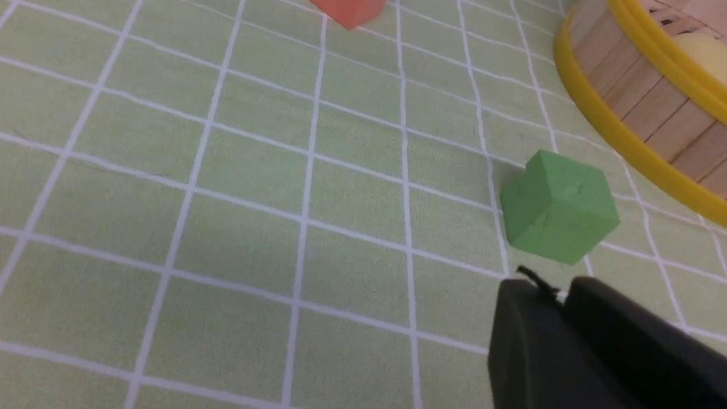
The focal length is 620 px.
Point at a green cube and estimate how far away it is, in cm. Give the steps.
Pixel: (556, 201)
Edges: (502, 189), (615, 227)
Span in the image = √((615 - 502)² + (227 - 189)²) = 119 px
True span ≈ 5.3 cm
Depth = focal length × true span / span in the image = 620 × 5.3 / 119 = 27.6 cm
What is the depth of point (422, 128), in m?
0.327
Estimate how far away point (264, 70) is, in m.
0.312
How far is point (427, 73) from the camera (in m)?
0.364
